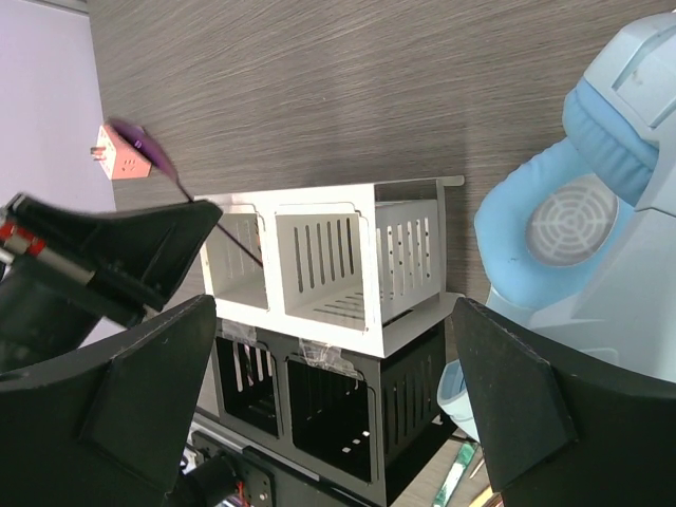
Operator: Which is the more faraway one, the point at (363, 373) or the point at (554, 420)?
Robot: point at (363, 373)
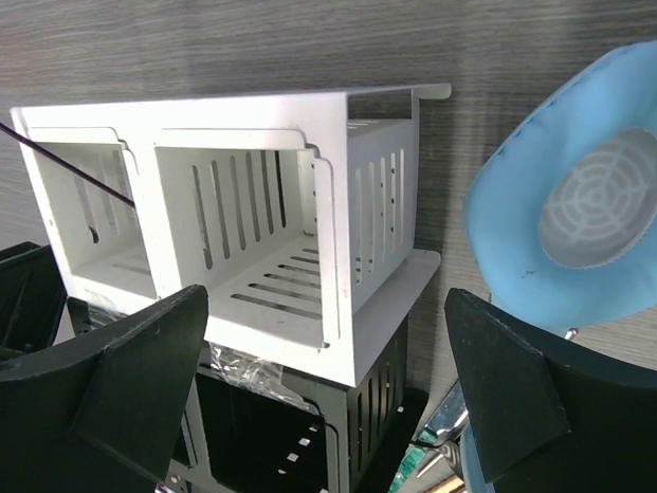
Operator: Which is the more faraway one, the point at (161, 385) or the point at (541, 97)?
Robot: point at (541, 97)
